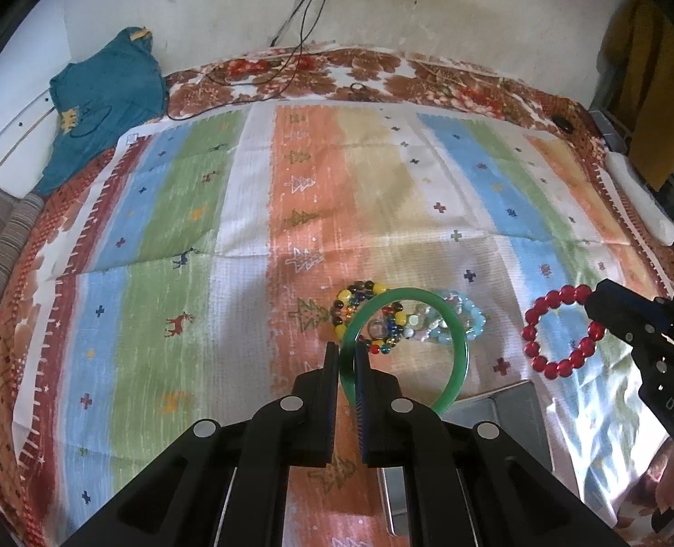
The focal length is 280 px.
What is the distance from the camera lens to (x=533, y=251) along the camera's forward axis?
0.335 m

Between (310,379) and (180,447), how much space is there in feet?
0.167

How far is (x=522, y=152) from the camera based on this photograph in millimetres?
526

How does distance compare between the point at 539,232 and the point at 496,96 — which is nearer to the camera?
the point at 539,232

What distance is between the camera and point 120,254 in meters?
0.303

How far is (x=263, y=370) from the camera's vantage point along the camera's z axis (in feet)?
0.776

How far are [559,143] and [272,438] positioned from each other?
99.5 cm

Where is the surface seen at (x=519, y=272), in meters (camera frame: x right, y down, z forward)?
(0.239, -0.003, 0.309)

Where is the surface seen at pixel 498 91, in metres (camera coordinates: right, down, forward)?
(0.524, -0.609, 0.654)

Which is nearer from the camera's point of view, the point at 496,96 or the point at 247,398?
the point at 247,398

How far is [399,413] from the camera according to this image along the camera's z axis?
7.1cm

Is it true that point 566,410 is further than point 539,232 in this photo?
No

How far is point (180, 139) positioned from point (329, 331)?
19.61 inches

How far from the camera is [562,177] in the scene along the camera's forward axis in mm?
497

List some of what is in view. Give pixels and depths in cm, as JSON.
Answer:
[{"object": "striped blanket", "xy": [258, 221], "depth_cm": 33.9}]

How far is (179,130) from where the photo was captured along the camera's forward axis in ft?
1.589

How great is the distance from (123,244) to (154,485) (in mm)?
388

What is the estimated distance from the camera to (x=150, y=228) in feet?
1.077
